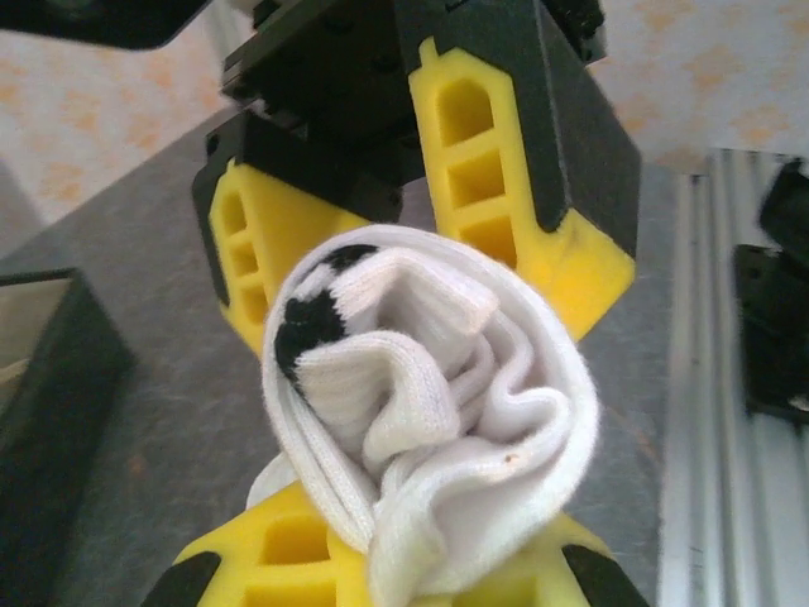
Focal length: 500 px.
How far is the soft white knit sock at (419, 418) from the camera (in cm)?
6.2
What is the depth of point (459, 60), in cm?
8.3
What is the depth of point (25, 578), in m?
0.28
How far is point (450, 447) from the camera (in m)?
0.06
